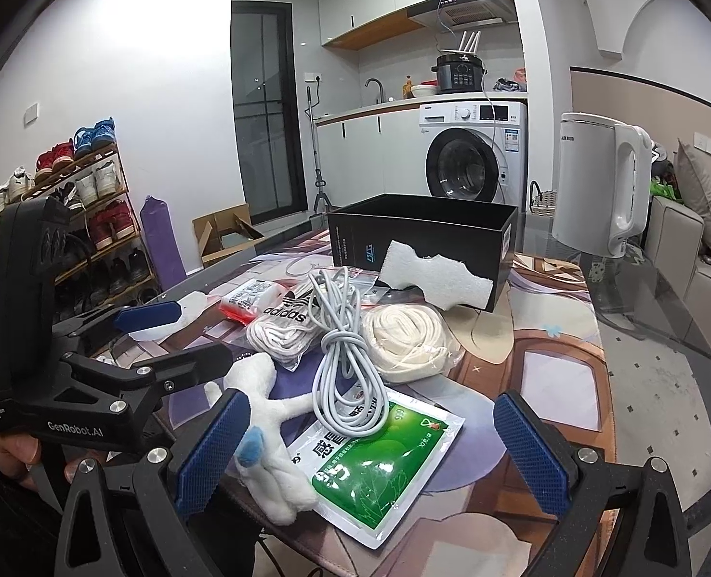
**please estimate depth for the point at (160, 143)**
45.0 in

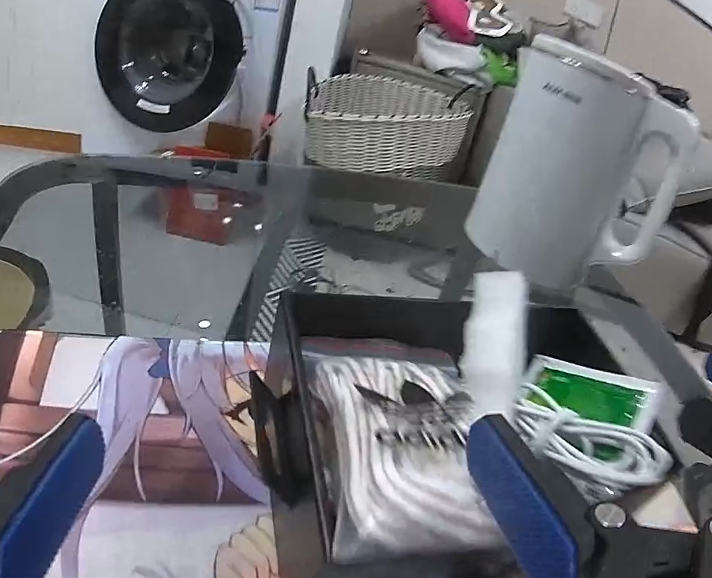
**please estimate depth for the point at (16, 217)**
12.8 in

